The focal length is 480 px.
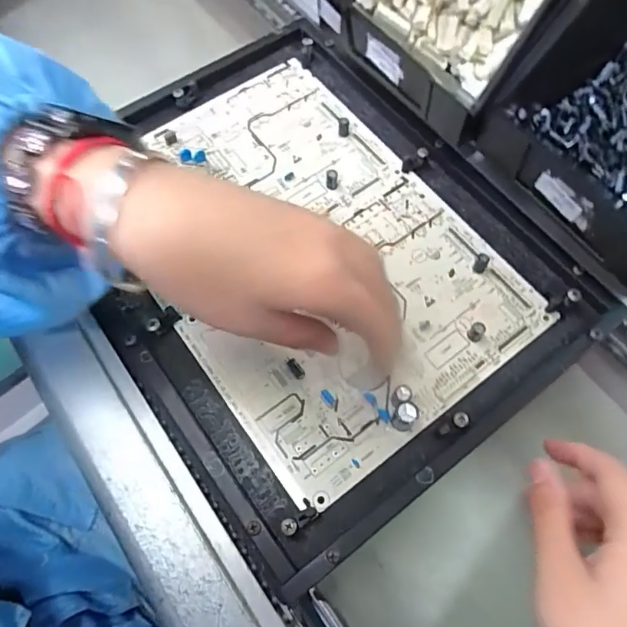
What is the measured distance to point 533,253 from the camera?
0.324 metres

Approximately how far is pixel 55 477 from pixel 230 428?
0.214 meters

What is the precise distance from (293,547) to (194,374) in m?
0.113

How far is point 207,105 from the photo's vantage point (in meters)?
0.379

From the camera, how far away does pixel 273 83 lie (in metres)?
0.388

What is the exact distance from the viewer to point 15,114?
181mm

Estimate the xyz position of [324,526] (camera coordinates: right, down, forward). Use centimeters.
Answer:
(0.6, 11.4, 25.6)

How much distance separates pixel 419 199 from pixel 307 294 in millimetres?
187

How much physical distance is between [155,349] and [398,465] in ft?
0.523

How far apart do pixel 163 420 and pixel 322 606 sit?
15.4 centimetres

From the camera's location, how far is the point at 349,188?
1.130ft

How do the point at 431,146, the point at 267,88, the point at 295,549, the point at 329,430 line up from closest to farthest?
the point at 295,549 < the point at 329,430 < the point at 431,146 < the point at 267,88

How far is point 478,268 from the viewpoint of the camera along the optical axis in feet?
1.037

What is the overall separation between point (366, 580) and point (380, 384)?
160 millimetres

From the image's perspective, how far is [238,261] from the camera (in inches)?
7.10

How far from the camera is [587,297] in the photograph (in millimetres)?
303

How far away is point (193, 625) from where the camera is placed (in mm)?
229

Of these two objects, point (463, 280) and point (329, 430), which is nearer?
point (329, 430)

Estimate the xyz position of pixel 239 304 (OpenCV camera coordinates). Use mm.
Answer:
(-29, -3, 190)

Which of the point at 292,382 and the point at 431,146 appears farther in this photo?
the point at 431,146

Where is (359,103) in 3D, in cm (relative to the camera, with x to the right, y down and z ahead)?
(3.7, -16.6, 38.3)

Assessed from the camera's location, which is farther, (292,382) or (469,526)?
(469,526)

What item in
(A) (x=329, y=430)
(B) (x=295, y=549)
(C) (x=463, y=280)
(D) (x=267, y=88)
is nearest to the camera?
(B) (x=295, y=549)
